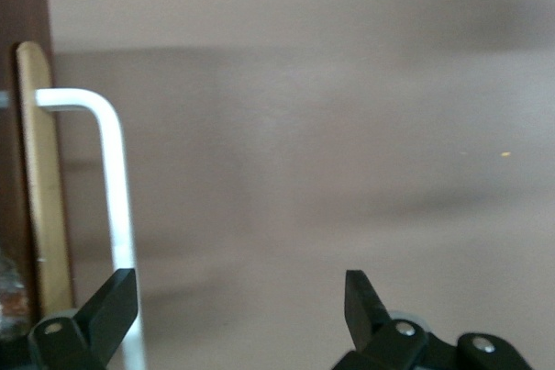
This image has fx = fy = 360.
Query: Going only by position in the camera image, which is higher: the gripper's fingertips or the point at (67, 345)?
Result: the gripper's fingertips
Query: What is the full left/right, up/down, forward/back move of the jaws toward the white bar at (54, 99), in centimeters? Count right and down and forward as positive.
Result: -8, -9, -1
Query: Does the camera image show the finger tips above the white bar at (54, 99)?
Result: no
